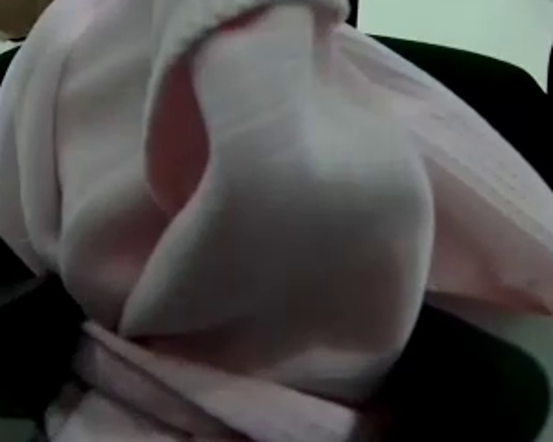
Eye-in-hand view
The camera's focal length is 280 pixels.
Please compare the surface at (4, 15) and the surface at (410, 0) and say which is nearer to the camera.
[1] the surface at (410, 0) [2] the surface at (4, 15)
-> 2
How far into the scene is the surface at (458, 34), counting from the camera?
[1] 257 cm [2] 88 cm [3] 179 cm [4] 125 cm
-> 2
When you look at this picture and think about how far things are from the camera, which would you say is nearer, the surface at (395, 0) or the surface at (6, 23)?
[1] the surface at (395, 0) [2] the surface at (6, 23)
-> 2
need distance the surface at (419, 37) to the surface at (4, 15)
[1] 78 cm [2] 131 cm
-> 2
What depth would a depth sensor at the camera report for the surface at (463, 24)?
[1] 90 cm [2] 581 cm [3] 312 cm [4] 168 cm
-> 1
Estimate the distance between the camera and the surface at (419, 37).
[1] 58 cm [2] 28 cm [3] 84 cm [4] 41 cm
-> 3
